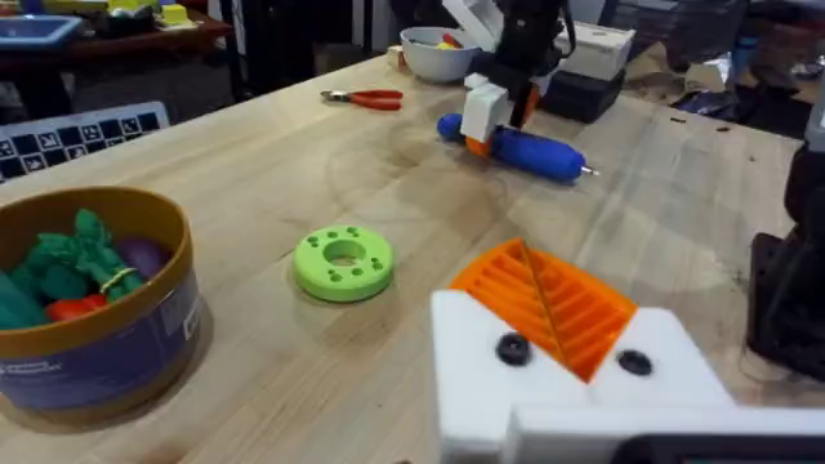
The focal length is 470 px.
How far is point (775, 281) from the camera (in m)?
0.413
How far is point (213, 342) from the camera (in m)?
0.352
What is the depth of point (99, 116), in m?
1.355
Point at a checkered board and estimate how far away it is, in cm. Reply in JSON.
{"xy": [41, 143], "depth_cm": 129.0}
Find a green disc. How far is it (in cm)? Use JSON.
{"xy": [344, 263], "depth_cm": 42.8}
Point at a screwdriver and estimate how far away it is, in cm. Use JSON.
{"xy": [534, 154], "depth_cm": 58.1}
